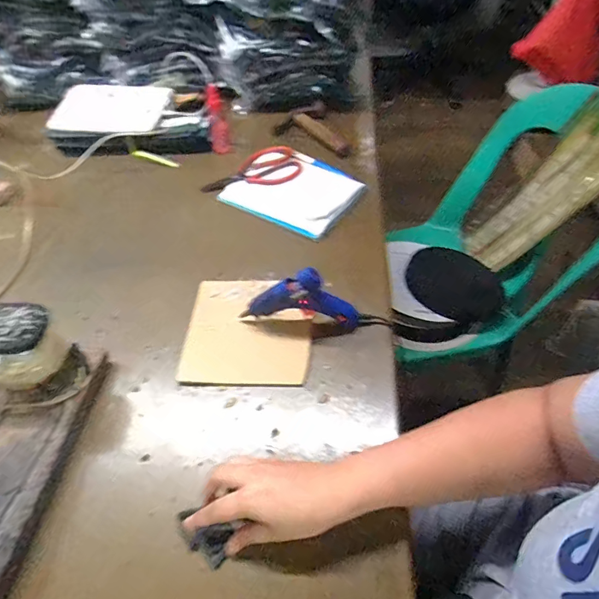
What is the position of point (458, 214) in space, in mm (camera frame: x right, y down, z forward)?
(409, -218, 1088)

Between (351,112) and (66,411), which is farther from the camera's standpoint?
(351,112)

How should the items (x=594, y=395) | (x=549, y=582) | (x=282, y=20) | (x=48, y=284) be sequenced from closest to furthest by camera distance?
(x=549, y=582), (x=594, y=395), (x=48, y=284), (x=282, y=20)

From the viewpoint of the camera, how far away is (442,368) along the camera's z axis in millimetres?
860

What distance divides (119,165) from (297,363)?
1.913ft

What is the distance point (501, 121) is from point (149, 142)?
27.94 inches

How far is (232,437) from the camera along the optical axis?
0.456 m

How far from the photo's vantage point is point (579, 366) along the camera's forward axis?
4.182ft

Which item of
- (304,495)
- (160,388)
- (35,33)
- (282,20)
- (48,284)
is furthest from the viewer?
(35,33)

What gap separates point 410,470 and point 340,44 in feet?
2.556

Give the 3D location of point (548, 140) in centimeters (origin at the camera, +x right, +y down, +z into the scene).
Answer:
(49.3, -31.3, 83.6)

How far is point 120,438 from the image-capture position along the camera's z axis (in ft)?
1.525

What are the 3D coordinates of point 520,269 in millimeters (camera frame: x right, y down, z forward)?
(481, -64, 920)

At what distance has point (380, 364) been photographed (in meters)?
0.509

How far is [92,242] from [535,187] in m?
0.836

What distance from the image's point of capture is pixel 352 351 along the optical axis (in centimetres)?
51.8

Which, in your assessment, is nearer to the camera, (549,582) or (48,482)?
(549,582)

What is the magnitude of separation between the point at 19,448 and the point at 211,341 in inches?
8.98

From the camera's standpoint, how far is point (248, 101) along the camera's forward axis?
38.07 inches

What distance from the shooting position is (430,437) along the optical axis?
37.5 centimetres

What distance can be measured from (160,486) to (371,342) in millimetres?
285

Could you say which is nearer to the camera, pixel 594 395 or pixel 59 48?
pixel 594 395

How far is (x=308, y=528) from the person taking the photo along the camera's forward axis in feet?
1.159
